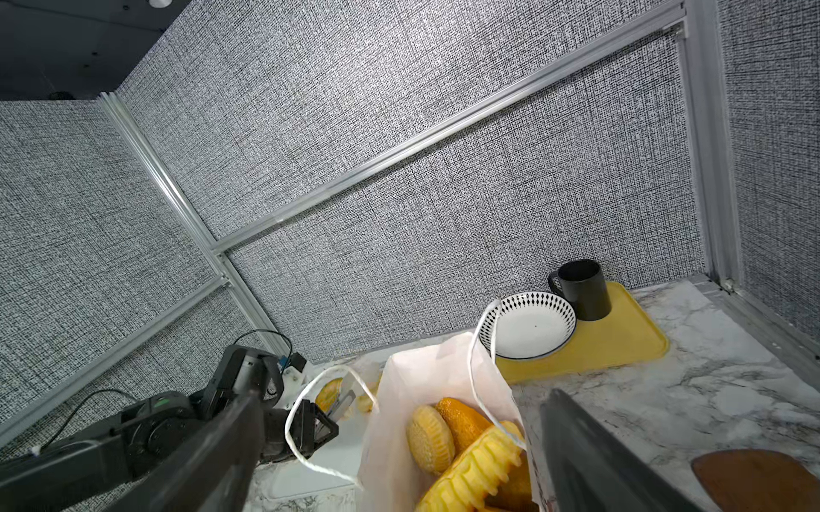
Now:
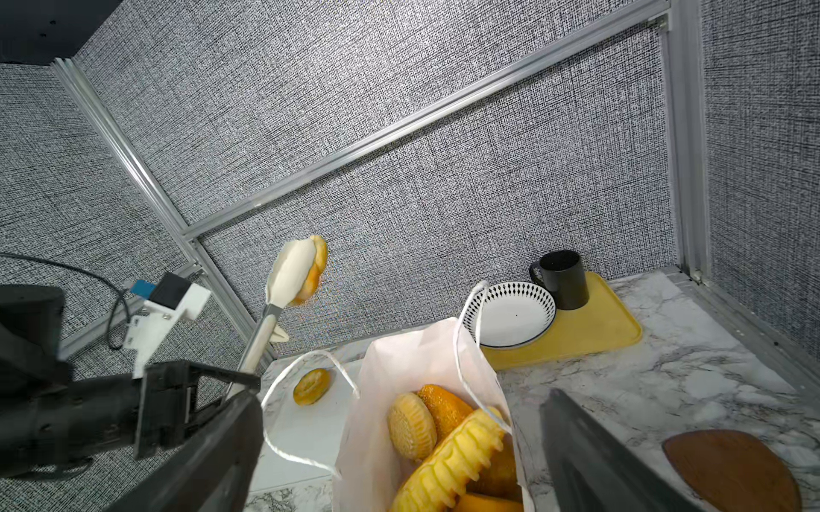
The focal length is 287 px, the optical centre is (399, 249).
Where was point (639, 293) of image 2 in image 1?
[664, 303]
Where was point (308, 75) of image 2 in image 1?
[327, 97]
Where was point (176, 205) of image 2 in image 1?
[205, 222]
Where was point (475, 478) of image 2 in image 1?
[494, 492]
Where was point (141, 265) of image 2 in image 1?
[174, 279]
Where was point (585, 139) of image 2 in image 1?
[602, 148]
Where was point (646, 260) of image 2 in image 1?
[672, 269]
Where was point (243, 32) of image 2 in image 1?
[266, 60]
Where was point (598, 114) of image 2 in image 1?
[614, 123]
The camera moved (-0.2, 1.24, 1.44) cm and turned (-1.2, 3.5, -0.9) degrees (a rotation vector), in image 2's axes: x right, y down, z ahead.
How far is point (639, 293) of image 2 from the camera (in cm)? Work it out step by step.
Match in image 1: (664, 303)
Lens distortion: small
Corrected for the turn = (664, 303) rotated by (1.2, -3.5, 0.9) degrees = (632, 298)
Shift in x = 632 − 639 = -7 px, too small to triangulate
Depth ≈ 60.4 cm
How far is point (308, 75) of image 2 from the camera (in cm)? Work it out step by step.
Match in image 1: (327, 97)
Lens distortion: small, but non-square pixels can throw off triangulation
Depth ≈ 63.2 cm
